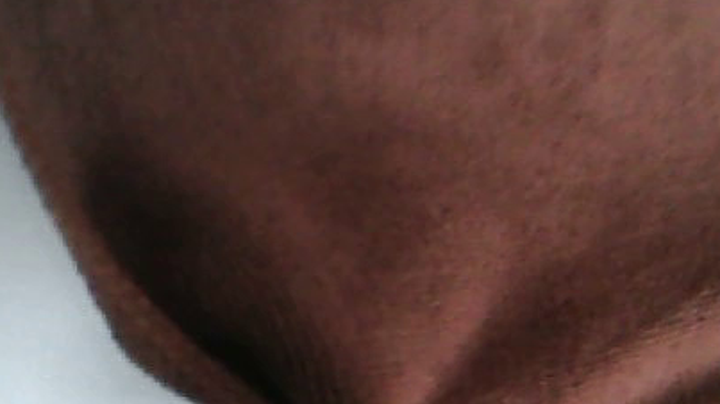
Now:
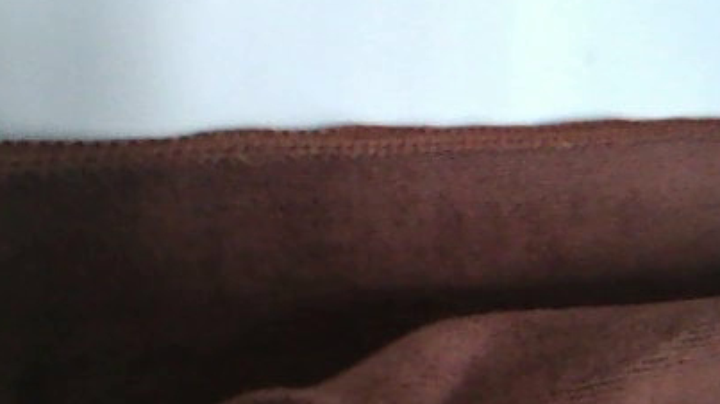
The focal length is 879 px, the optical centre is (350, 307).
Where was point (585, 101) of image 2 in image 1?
out of view
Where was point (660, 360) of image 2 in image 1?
moved
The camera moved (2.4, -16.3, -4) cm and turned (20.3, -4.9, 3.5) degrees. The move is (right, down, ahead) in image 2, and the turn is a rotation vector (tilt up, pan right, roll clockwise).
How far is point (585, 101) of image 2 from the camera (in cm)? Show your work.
In image 1: out of view, so can't triangulate
Depth by eye ≈ 20.0 cm
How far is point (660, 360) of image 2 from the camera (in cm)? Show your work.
In image 1: it moved, so can't triangulate
Depth by eye ≈ 18.1 cm
